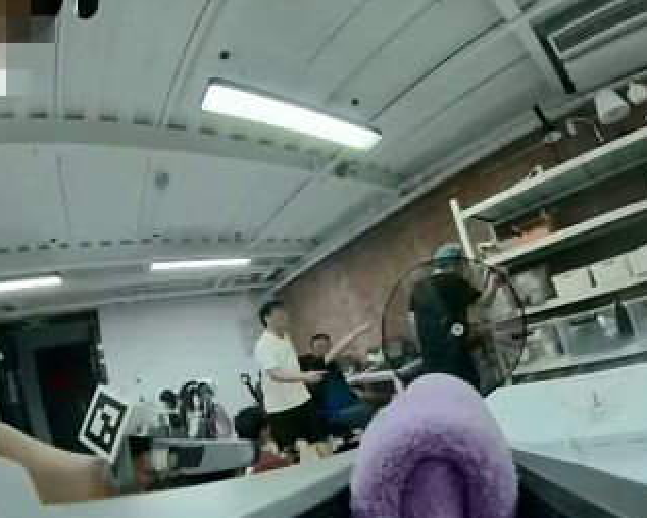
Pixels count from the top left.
| the spot at pixel x=499, y=23 → the cloth at pixel x=433, y=496 length | 2.5 m |
| range the spot at pixel x=552, y=317 to the spot at pixel x=621, y=243 | 0.8 m |
| the spot at pixel x=176, y=139 depth from viewpoint | 2.3 m |
| distance camera to the spot at pixel x=470, y=100 | 2.4 m |
